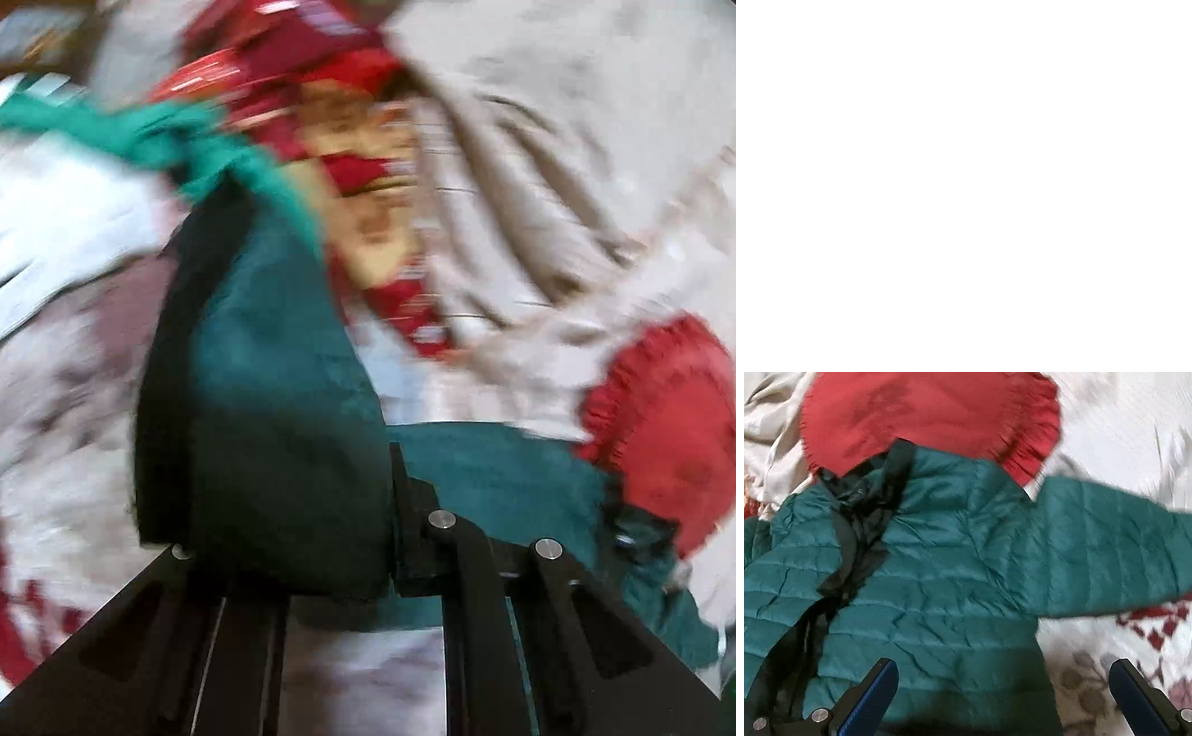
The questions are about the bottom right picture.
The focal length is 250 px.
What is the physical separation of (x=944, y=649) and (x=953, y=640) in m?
0.013

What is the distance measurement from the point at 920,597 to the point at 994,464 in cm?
20.0

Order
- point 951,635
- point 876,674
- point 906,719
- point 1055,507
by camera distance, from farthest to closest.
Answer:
point 1055,507, point 951,635, point 906,719, point 876,674

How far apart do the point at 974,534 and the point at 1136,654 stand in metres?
0.248

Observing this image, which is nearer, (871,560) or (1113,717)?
(1113,717)

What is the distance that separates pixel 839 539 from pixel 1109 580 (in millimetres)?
363

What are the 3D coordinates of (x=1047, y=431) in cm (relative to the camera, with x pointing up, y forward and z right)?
(19.0, 33.6, 11.3)

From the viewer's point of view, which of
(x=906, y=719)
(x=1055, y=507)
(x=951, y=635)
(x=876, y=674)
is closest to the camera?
(x=876, y=674)

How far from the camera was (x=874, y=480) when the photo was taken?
0.332m

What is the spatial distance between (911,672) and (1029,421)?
35.3 cm

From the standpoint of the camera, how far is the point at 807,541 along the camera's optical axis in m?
0.345

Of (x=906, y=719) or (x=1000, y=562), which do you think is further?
(x=1000, y=562)

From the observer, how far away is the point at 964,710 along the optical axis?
0.152 metres

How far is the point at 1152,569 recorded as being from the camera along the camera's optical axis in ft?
0.850

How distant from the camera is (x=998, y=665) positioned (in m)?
0.187

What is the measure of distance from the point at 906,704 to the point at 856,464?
329 mm

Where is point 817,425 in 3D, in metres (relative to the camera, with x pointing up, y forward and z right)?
(0.220, 0.323, -0.254)

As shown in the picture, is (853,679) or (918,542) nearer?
(853,679)

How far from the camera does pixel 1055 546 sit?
263 millimetres

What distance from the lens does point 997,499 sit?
329 millimetres

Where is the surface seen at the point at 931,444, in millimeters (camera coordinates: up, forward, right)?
(153, 326, -54)

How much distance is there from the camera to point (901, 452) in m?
0.310

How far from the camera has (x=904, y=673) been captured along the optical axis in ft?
0.577
